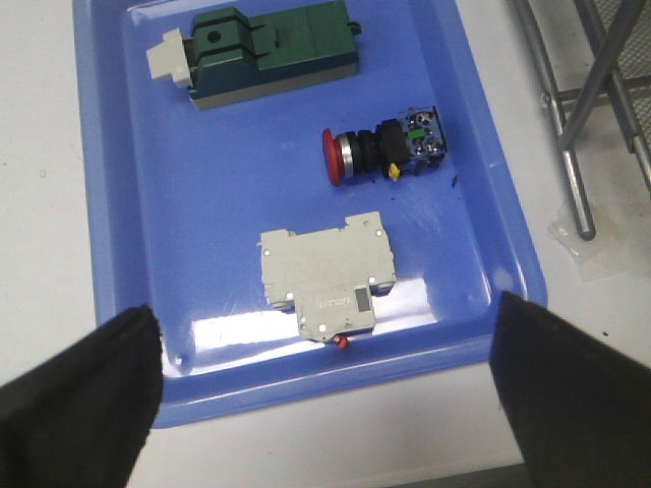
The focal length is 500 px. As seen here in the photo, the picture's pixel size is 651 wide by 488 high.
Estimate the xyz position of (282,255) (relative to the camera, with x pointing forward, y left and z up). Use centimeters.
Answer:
(29.9, 2.6, -2.1)

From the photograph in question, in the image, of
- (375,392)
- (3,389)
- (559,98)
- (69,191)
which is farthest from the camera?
(69,191)

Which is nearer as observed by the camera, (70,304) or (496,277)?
(496,277)

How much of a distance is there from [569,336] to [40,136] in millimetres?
396

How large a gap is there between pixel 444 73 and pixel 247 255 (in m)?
0.185

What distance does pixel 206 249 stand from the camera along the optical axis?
0.341m

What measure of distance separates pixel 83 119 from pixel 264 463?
0.835 ft

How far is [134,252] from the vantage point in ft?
1.094

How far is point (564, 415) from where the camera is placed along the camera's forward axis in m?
0.086

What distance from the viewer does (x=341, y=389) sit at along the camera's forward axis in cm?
28.6

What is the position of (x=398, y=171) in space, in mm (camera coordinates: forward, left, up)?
(320, -46, 32)

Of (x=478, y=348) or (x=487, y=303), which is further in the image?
(x=487, y=303)

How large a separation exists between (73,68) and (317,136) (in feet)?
0.661

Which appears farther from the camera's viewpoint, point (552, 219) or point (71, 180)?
point (71, 180)

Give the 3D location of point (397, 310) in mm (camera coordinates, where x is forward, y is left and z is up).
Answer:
(321, -46, -57)

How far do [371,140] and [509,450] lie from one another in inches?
8.01

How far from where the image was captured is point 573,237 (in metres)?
0.330

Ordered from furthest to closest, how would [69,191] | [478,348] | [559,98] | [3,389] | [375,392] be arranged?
[69,191], [559,98], [375,392], [478,348], [3,389]

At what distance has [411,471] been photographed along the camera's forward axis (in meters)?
0.295

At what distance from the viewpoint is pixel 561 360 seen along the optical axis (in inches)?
3.40

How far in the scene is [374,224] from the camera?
0.300 meters

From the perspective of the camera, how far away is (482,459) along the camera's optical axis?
294mm

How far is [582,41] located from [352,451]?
12.74 inches
